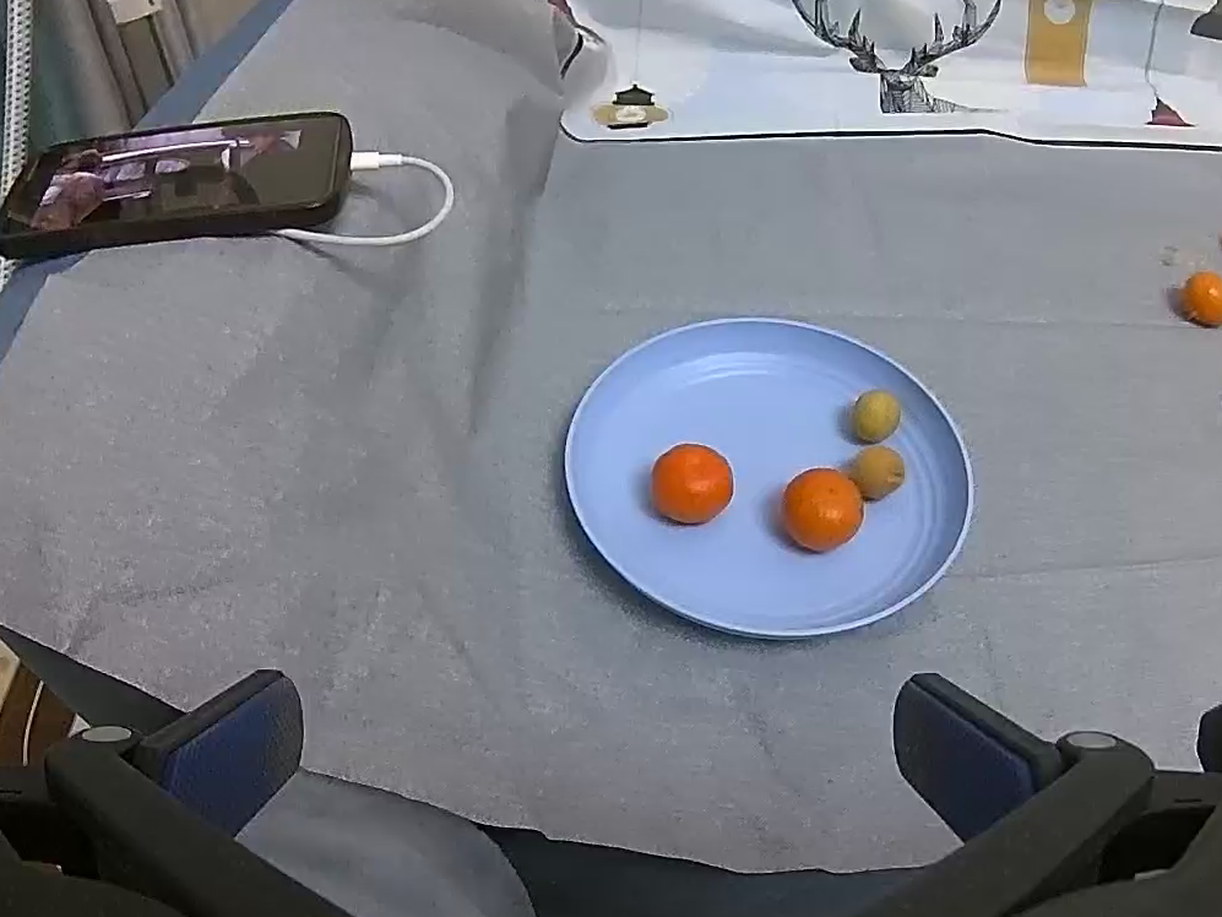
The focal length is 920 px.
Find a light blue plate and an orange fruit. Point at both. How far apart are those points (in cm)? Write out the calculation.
Light blue plate: pixel (762, 390), depth ≈ 48.5 cm
Orange fruit: pixel (688, 478), depth ≈ 42.0 cm
Gap across the image ≈ 6.5 cm
Depth gap = 48.5 − 42.0 = 6.5 cm
Total distance = √(gap across the image² + depth gap²) = √(6.5² + 6.5²) = 9.2 cm
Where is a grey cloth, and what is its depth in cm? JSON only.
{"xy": [232, 456], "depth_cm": 29.4}
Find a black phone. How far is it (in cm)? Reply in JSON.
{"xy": [251, 174], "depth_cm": 35.6}
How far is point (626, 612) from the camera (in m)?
0.401
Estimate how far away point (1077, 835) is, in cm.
7.2
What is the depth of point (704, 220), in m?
0.601
